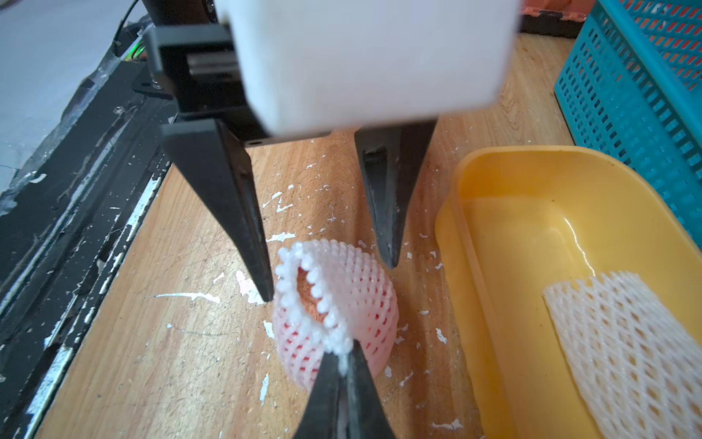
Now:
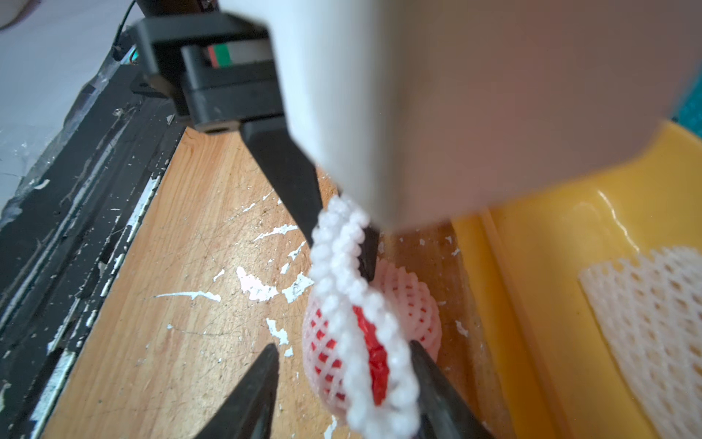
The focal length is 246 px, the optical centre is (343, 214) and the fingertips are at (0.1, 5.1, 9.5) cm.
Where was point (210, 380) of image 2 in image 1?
[208, 377]
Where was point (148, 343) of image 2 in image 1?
[148, 341]
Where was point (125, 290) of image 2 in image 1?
[125, 289]
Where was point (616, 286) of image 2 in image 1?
[573, 303]
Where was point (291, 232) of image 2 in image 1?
[289, 240]
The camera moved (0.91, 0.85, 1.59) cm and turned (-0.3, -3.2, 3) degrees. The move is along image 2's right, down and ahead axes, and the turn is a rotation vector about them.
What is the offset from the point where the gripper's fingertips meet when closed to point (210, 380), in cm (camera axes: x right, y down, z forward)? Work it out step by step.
Match in image 1: (208, 377)
Lens distortion: small
Without the rotation = (208, 377) rotated by (0.3, 3.2, -3) degrees = (234, 377)
Parallax in x = 234 - 210 = 24 px
Pixels from centre = 234 - 343 = -109 px
Depth = (focal length · move right - pixels from centre · move ahead) / parallax = (246 · 0.91 - (-109) · 1.59) / 24 = (223.86 - (-173.31)) / 24 = 397.17 / 24 = 16.5 cm
Right of the camera ≈ -8.9 cm
Down from the camera ≈ 10.4 cm
From the fingertips = (right, down, depth) - fingertips = (-8.9, 10.4, 16.5) - (0.1, 5.1, 9.5) = (-9.0, 5.3, 7.0) cm
Between the fingers? no
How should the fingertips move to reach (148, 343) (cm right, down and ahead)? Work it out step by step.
Match in image 1: (148, 341)
Lens distortion: small
Without the rotation = (148, 341) rotated by (0.3, 3.2, -3) degrees = (176, 344)
Parallax in x = 176 - 148 = 28 px
Pixels from centre = 176 - 343 = -167 px
Depth = (focal length · move right - pixels from centre · move ahead) / parallax = (246 · 0.91 - (-167) · 1.59) / 28 = (223.86 - (-265.53)) / 28 = 489.39 / 28 = 17.5 cm
Right of the camera ≈ -13.9 cm
Down from the camera ≈ 8.6 cm
From the fingertips = (right, down, depth) - fingertips = (-13.9, 8.6, 17.5) - (0.1, 5.1, 9.5) = (-14.0, 3.5, 8.0) cm
Between the fingers? no
